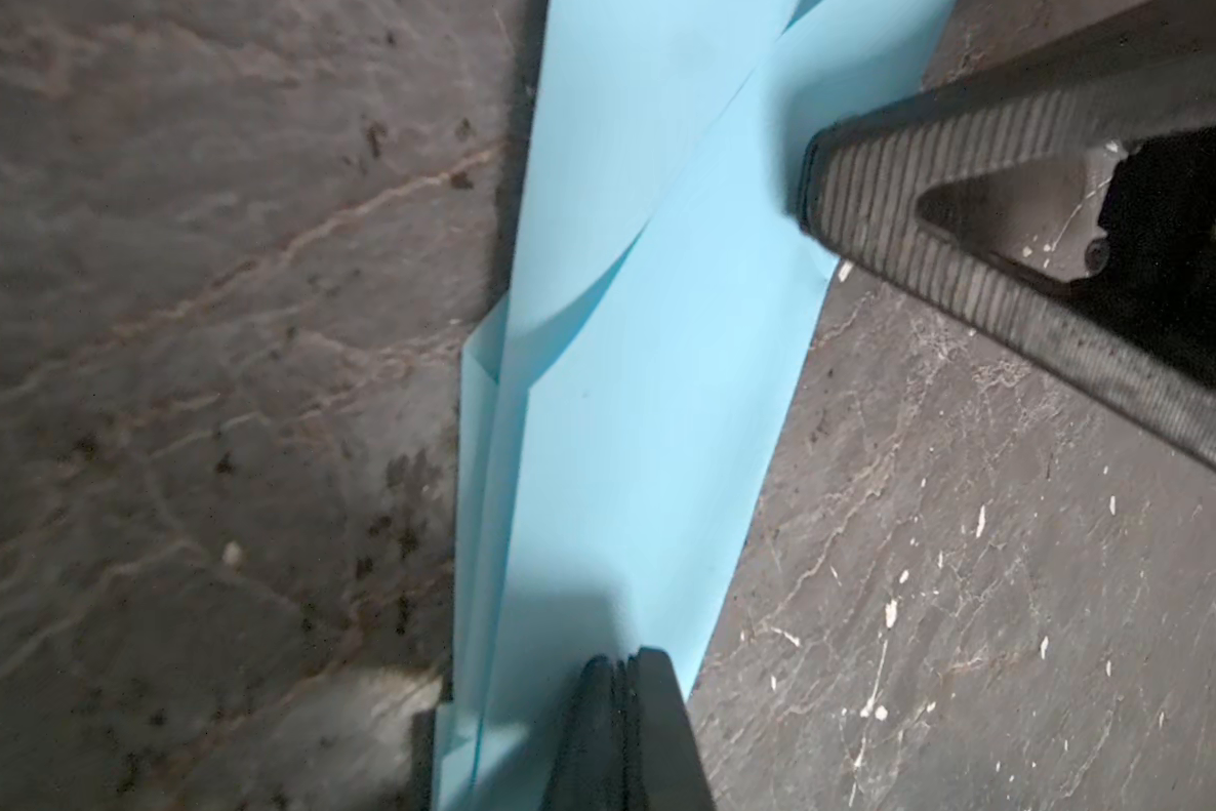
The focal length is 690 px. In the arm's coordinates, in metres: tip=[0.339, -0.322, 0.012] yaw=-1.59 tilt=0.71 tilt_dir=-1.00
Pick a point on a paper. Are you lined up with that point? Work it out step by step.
Paper: pixel (638, 355)
Where the gripper would land if lowered straight down: (602, 687)
Offset right in the picture ~ 0.004 m
Offset up in the picture ~ 0.044 m
Picture right, in the arm's axes = (cos(yaw), sin(yaw)) = (cos(-1.59), sin(-1.59)) = (-0.019, -1.000)
Picture up, in the arm's axes = (-sin(yaw), cos(yaw)) = (1.000, -0.019)
Move = offset right * picture right + offset up * picture up = 0.004 * (-0.019, -1.000) + 0.044 * (1.000, -0.019) = (0.044, -0.005) m
New position = tip + move = (0.339, -0.322) + (0.044, -0.005) = (0.383, -0.327) m
Length of the move = sqrt(0.044**2 + (-0.005)**2) = 0.044 m
Lined up (within 0.02 m)? 0.044 >= 0.02, so no
